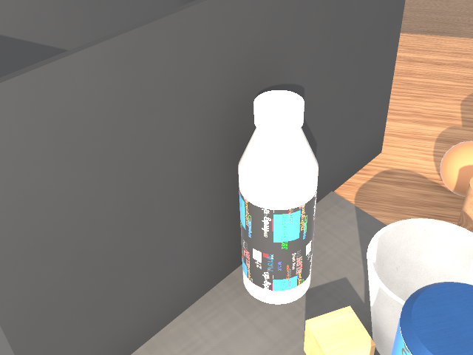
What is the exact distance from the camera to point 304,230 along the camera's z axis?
14.24 inches

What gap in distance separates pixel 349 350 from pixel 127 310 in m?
0.141

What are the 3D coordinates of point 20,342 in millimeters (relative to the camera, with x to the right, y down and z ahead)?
(-116, 88, 291)

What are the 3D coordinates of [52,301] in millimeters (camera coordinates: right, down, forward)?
(-100, 67, 296)

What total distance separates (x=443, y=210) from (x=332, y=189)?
0.317 ft

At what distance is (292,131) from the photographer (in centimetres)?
32.2

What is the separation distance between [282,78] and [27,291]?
207mm

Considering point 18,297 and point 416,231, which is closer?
point 18,297

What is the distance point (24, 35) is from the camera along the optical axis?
0.493 m

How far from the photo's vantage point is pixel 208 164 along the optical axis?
1.141 feet

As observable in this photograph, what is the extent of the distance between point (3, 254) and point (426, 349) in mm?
194

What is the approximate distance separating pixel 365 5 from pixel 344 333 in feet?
0.782

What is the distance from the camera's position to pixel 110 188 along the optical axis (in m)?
0.293

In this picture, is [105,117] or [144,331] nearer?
[105,117]

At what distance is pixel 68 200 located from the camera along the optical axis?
275 mm

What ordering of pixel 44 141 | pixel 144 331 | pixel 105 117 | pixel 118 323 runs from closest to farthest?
1. pixel 44 141
2. pixel 105 117
3. pixel 118 323
4. pixel 144 331

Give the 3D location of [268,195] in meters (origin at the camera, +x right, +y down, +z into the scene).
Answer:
(0.020, 0.011, 0.337)

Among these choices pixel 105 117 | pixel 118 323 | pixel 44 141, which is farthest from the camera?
pixel 118 323

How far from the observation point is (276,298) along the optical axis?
1.300 feet

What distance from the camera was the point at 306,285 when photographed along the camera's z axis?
403 millimetres

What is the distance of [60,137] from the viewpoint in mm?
256

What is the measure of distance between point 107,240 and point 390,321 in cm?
17.3

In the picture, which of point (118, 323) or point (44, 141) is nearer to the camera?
point (44, 141)
